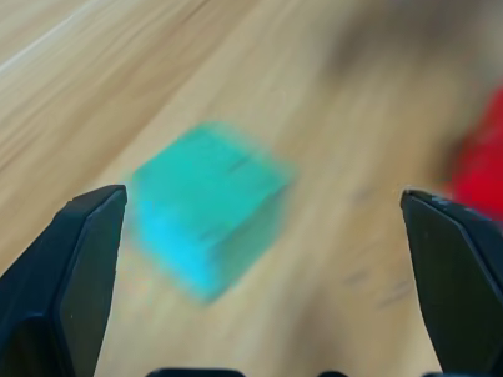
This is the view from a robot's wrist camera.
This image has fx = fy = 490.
Input: In the real world, how wide is the green block? Tell me briefly.
Output: About 5.5 centimeters.
Input: How much distance separates the camera from the green block? Tell me briefly.
Output: The camera is 15.5 centimeters from the green block.
